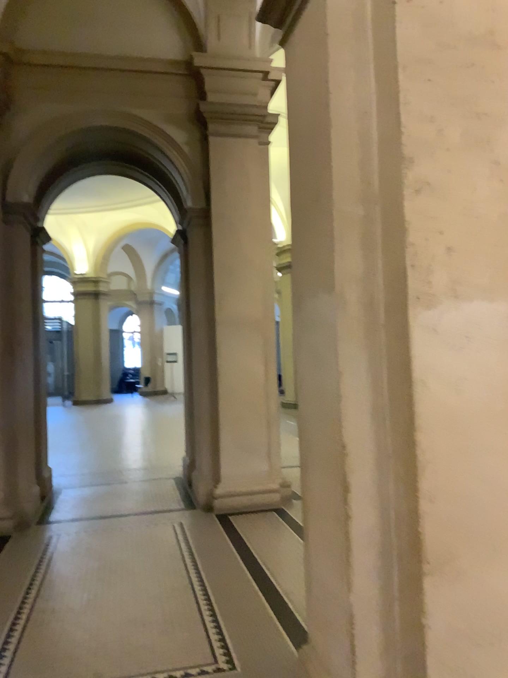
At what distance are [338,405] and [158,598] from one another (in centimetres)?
233

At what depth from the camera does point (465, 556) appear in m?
1.95

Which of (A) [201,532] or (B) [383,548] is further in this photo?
(A) [201,532]

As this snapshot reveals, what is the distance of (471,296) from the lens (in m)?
2.00

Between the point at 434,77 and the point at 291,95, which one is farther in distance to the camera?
the point at 291,95

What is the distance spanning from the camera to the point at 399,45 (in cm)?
197

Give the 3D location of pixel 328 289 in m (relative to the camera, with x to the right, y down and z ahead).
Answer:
(0.30, -0.17, 2.28)

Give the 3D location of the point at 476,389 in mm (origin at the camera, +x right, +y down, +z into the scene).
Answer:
(787, 203, 1986)

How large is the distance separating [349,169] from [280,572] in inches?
118

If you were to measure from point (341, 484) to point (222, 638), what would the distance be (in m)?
1.63

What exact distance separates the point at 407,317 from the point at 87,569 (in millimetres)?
3321

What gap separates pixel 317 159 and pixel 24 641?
118 inches

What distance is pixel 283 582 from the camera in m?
3.85

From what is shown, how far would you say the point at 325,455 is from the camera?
224cm

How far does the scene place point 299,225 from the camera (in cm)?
237

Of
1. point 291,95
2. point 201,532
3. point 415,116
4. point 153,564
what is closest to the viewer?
point 415,116

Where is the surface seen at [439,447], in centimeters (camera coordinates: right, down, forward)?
(64, 40, 194)

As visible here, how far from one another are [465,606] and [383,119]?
5.66ft

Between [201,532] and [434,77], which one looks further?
[201,532]

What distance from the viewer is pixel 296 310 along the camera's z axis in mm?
2424

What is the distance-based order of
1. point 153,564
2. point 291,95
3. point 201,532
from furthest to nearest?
point 201,532 > point 153,564 > point 291,95

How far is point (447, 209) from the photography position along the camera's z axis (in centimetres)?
199

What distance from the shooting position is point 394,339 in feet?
6.74
